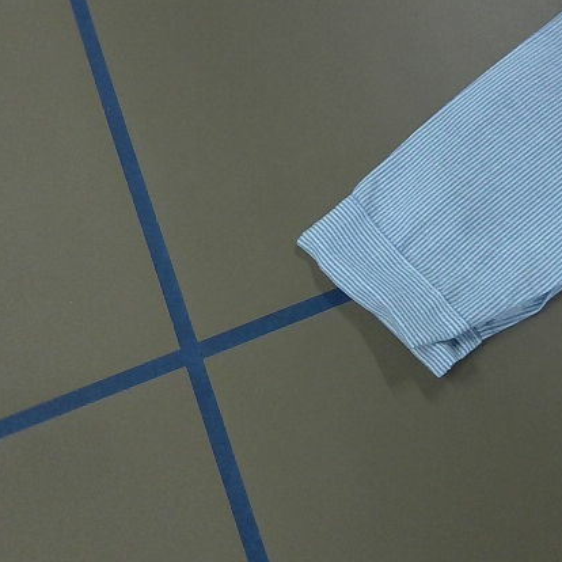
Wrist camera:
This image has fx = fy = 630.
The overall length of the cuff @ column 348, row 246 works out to eleven centimetres.
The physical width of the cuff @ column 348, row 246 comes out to four centimetres.
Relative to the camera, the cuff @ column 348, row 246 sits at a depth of thirty-seven centimetres.
